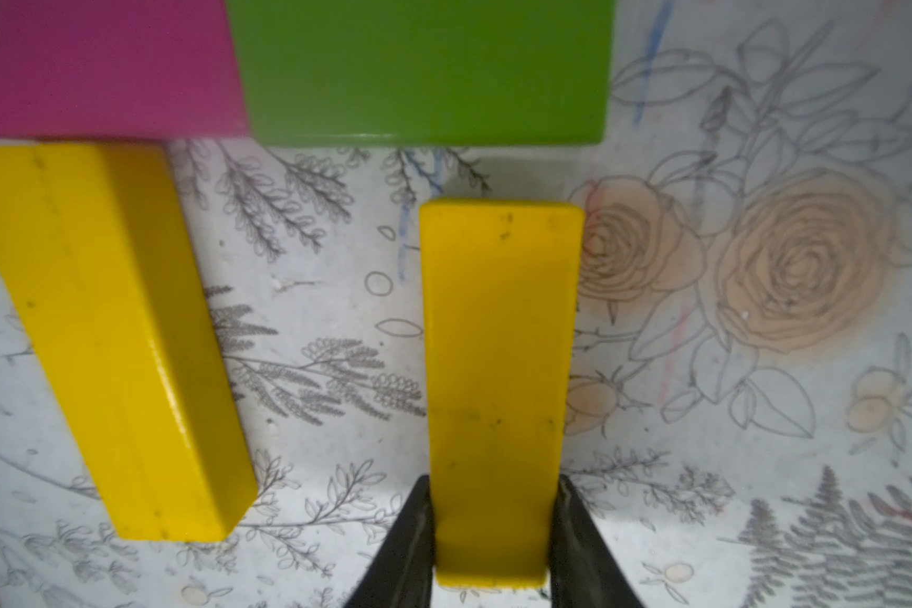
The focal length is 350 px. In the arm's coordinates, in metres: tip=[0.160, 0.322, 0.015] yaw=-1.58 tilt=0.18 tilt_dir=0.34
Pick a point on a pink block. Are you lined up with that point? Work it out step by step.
Pink block: pixel (114, 58)
Spot straight below the gripper: (494, 494)
Error right in the image ≈ -0.063 m
Error up in the image ≈ 0.093 m
Image right, in the arm's axes = (cos(yaw), sin(yaw)) = (cos(-1.58), sin(-1.58)) = (-0.009, -1.000)
Image up, in the arm's axes = (-sin(yaw), cos(yaw)) = (1.000, -0.009)
Move = error right × image right + error up × image up = -0.063 × (-0.009, -1.000) + 0.093 × (1.000, -0.009) = (0.094, 0.062) m
Target = tip + move = (0.160, 0.322) + (0.094, 0.062) = (0.254, 0.384) m
Distance to move = √(0.094² + 0.062²) = 0.113 m
Lined up (within 0.02 m)? 0.113 ≥ 0.02, so no
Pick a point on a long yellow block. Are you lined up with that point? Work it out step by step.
Long yellow block: pixel (93, 257)
Spot straight below the gripper: (494, 494)
Error right in the image ≈ -0.080 m
Error up in the image ≈ 0.061 m
Image right, in the arm's axes = (cos(yaw), sin(yaw)) = (cos(-1.58), sin(-1.58)) = (-0.009, -1.000)
Image up, in the arm's axes = (-sin(yaw), cos(yaw)) = (1.000, -0.009)
Move = error right × image right + error up × image up = -0.080 × (-0.009, -1.000) + 0.061 × (1.000, -0.009) = (0.062, 0.079) m
Target = tip + move = (0.160, 0.322) + (0.062, 0.079) = (0.222, 0.401) m
Distance to move = √(0.062² + 0.079²) = 0.100 m
Lined up (within 0.02 m)? 0.100 ≥ 0.02, so no
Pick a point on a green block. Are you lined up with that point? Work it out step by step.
Green block: pixel (373, 60)
Spot straight below the gripper: (494, 494)
Error right in the image ≈ -0.020 m
Error up in the image ≈ 0.093 m
Image right, in the arm's axes = (cos(yaw), sin(yaw)) = (cos(-1.58), sin(-1.58)) = (-0.009, -1.000)
Image up, in the arm's axes = (-sin(yaw), cos(yaw)) = (1.000, -0.009)
Move = error right × image right + error up × image up = -0.020 × (-0.009, -1.000) + 0.093 × (1.000, -0.009) = (0.093, 0.019) m
Target = tip + move = (0.160, 0.322) + (0.093, 0.019) = (0.253, 0.341) m
Distance to move = √(0.093² + 0.019²) = 0.095 m
Lined up (within 0.02 m)? 0.095 ≥ 0.02, so no
